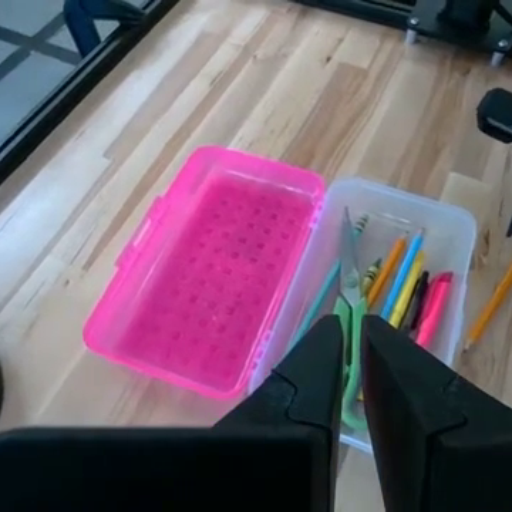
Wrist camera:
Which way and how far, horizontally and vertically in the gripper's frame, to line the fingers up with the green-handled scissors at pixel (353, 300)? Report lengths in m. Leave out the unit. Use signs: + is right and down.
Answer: 0.022, 0.108
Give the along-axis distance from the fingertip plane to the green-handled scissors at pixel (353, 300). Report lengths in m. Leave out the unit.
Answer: 0.254
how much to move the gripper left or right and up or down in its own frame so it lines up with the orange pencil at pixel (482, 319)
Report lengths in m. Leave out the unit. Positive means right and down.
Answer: 0.134, 0.127
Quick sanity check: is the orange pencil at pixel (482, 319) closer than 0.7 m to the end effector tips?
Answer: yes
